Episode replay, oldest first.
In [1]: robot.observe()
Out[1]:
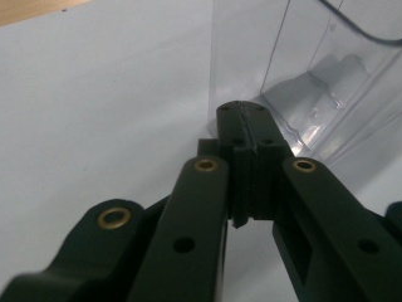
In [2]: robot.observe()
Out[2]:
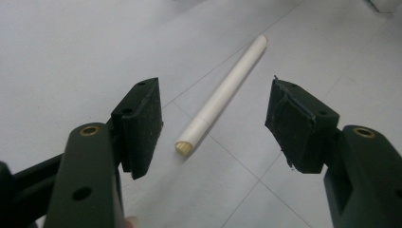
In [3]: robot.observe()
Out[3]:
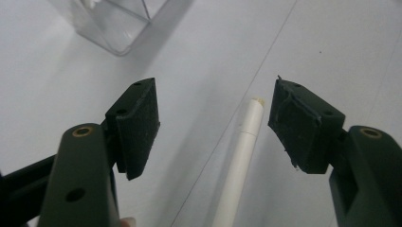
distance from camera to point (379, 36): 7.0 in
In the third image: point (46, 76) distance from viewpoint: 6.9 in
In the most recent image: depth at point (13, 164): 6.0 in
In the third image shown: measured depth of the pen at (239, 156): 5.6 in
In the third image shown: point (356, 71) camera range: 6.7 in
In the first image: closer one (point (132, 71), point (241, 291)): Point (241, 291)
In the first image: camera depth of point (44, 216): 5.2 in
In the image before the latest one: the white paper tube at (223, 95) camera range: 6.7 in
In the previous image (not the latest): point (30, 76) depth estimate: 7.0 in
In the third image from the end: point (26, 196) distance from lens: 5.4 in
